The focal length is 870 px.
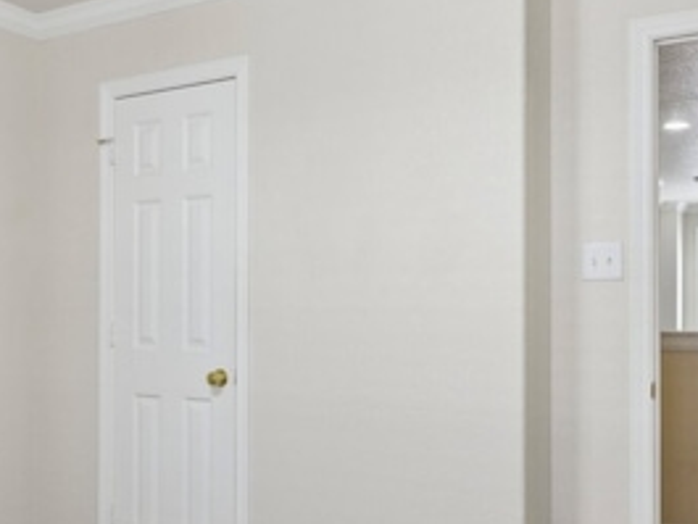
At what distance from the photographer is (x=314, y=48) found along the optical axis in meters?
3.02

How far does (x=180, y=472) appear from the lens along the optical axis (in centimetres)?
327

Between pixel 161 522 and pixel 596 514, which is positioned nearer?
pixel 596 514

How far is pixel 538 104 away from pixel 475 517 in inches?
51.0

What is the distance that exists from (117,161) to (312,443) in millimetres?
1403

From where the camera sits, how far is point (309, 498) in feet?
9.65

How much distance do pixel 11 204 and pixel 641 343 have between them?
2.50 m

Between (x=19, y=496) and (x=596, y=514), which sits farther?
(x=19, y=496)

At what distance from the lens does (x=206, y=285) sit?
10.6 feet

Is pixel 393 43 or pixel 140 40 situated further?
pixel 140 40

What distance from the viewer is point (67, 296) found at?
359cm

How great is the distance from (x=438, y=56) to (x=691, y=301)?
27.2ft

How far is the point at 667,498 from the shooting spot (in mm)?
4478

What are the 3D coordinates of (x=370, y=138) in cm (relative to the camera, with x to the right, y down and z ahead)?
(7, -40, 289)

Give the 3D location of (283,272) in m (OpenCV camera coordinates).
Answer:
(-0.23, 0.04, 3.03)

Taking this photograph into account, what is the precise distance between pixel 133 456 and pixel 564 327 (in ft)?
5.74

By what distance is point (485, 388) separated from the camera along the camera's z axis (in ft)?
8.67

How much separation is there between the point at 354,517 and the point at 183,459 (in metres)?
0.78

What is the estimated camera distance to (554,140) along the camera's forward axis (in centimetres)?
285

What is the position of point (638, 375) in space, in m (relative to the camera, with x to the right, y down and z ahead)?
(0.88, 0.35, 2.68)

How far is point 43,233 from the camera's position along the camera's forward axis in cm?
367
